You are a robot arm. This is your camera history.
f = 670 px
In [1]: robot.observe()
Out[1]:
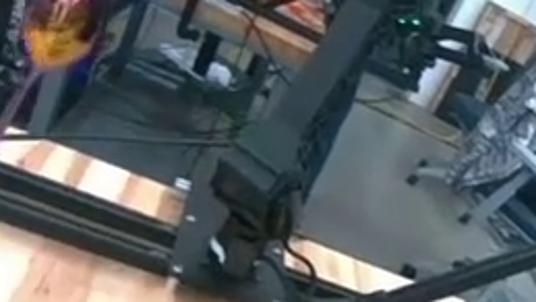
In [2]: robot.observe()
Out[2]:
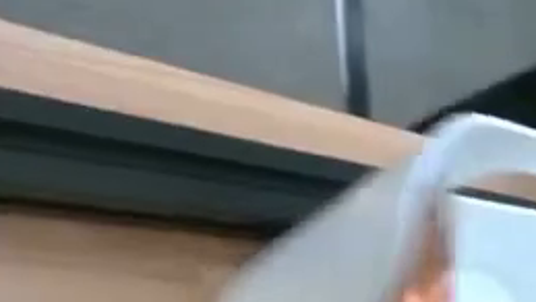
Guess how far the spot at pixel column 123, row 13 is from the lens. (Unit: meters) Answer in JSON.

{"answer_m": 1.25}

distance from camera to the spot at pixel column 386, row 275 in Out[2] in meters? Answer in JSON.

{"answer_m": 0.12}

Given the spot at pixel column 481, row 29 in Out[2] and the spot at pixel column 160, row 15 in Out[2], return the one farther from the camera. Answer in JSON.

{"answer": "spot at pixel column 481, row 29 in Out[2]"}

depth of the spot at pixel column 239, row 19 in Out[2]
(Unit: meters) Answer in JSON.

{"answer_m": 1.40}

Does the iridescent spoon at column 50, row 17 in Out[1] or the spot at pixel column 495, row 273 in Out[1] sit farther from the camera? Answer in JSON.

{"answer": "spot at pixel column 495, row 273 in Out[1]"}

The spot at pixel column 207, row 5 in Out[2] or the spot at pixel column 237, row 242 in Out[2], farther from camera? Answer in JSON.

{"answer": "spot at pixel column 207, row 5 in Out[2]"}

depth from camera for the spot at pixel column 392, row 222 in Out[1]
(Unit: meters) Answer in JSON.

{"answer_m": 3.21}

